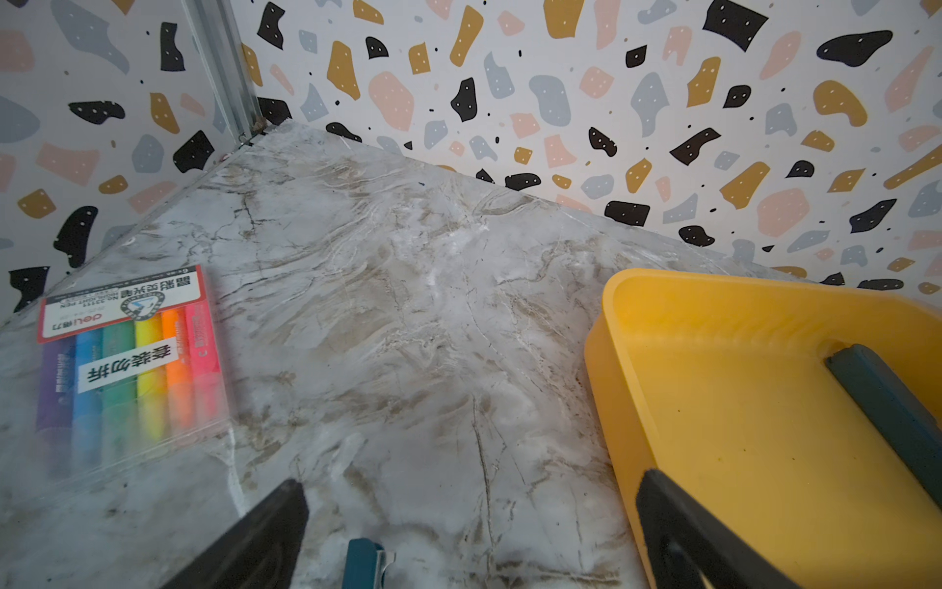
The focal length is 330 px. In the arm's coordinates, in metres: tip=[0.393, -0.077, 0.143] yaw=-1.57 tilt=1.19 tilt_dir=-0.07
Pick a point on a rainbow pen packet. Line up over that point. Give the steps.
Rainbow pen packet: at (128, 357)
Going straight down, the gripper lands at: (424, 552)
Error right in the image ≈ -0.199 m
Error up in the image ≈ 0.091 m
Image right, in the arm's axes = (cos(yaw), sin(yaw)) = (cos(-1.57), sin(-1.57)) = (0.001, -1.000)
Image up, in the arm's axes = (-sin(yaw), cos(yaw)) = (1.000, 0.001)
Move = error right × image right + error up × image up = -0.199 × (0.001, -1.000) + 0.091 × (1.000, 0.001) = (0.091, 0.199) m
New position = tip + move = (0.393, -0.077) + (0.091, 0.199) = (0.484, 0.122) m
Distance to move = √(0.091² + 0.199²) = 0.219 m
Lined up before moving (within 0.02 m)? 0.219 ≥ 0.02, so no
